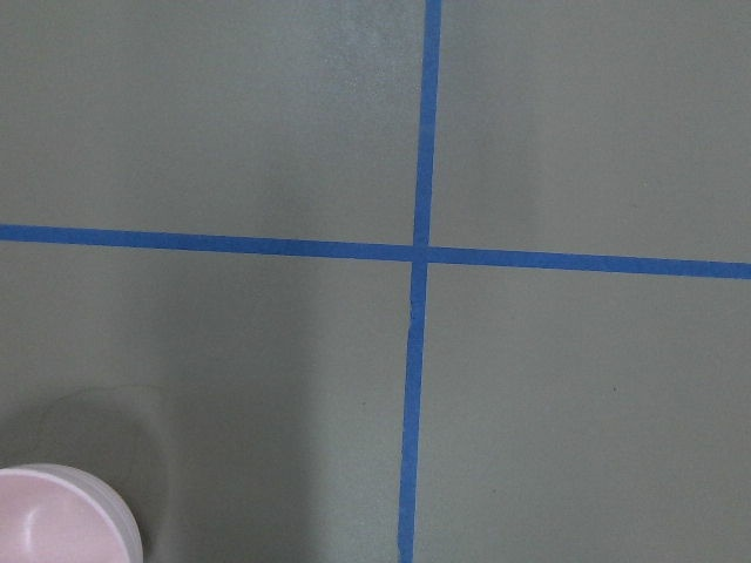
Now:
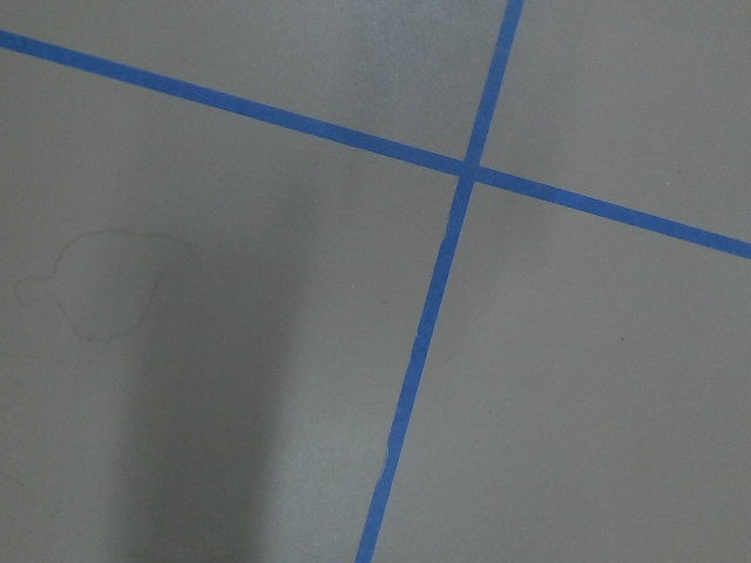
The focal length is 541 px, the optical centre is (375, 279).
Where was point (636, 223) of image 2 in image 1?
[601, 268]
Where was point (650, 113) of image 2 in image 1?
[591, 155]
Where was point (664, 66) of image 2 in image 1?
[595, 105]
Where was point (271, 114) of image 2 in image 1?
[217, 243]
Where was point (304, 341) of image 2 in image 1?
[295, 455]
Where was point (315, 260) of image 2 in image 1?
[289, 374]
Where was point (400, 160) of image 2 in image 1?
[351, 258]
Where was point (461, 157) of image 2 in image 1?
[409, 243]
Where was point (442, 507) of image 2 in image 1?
out of view
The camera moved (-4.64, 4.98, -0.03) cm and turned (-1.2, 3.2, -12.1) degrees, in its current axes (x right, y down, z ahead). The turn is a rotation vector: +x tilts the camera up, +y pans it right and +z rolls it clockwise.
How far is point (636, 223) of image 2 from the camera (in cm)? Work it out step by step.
In image 1: (601, 268)
Lens distortion: small
Corrected for the turn = (601, 268) rotated by (1.2, -3.2, 12.1) degrees = (565, 301)
Disparity in y = 301 - 223 = 78 px
Pixels from centre = 301 - 279 = 22 px
Depth = (focal length × move down - pixels from centre × move ahead) / disparity = (541 × 4.98 - 22 × (-0.03)) / 78 = (2694.18 - (-0.66)) / 78 = 2694.84 / 78 = 34.5 cm
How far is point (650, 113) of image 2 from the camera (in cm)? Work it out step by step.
In image 1: (591, 155)
Lens distortion: small
Corrected for the turn = (591, 155) rotated by (1.2, -3.2, 12.1) degrees = (579, 190)
Disparity in y = 190 - 113 = 77 px
Pixels from centre = 190 - 279 = -89 px
Depth = (focal length × move down - pixels from centre × move ahead) / disparity = (541 × 4.98 - (-89) × (-0.03)) / 77 = (2694.18 - 2.67) / 77 = 2691.51 / 77 = 35.0 cm
